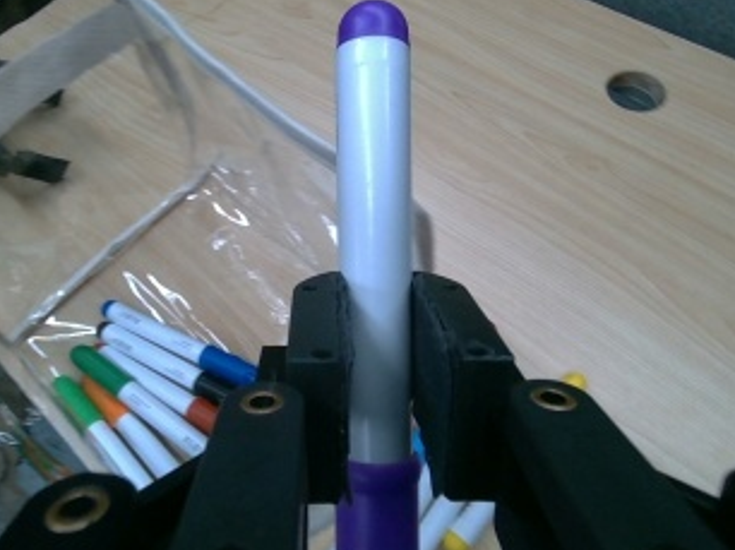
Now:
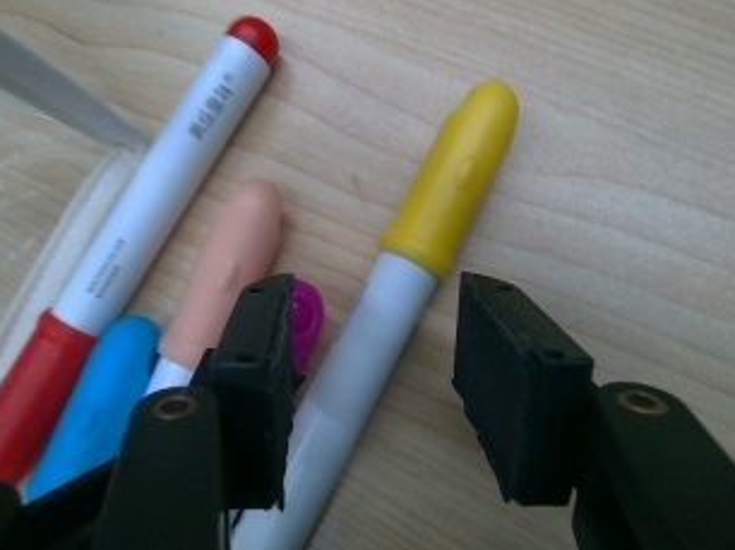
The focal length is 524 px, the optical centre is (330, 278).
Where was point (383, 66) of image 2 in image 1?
[532, 349]
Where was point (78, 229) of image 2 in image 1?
hidden
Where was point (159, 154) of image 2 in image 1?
hidden
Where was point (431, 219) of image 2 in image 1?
hidden
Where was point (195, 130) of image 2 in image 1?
hidden
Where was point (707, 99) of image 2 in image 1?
[653, 398]
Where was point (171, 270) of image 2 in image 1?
hidden
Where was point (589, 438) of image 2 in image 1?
on the gripper
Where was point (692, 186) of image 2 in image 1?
[644, 429]
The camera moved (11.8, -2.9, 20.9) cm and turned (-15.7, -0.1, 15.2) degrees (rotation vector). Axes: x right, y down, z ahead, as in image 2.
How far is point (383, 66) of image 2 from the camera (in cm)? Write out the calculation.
In image 1: (532, 349)
Lens distortion: small
Without the rotation = (532, 349) rotated by (15.7, 0.1, -15.2) degrees = (529, 149)
Parallax in x = 529 − 383 = 146 px
Pixels from centre = 529 − 330 = 199 px
Depth = (focal length × move right − pixels from centre × move ahead) / parallax = (524 × 11.8 − 199 × 20.9) / 146 = (6183.2 − 4159.1) / 146 = 2024.1 / 146 = 13.9 cm
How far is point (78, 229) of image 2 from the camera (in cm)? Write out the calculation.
In image 1: hidden, so can't triangulate
Depth ≈ 13.7 cm
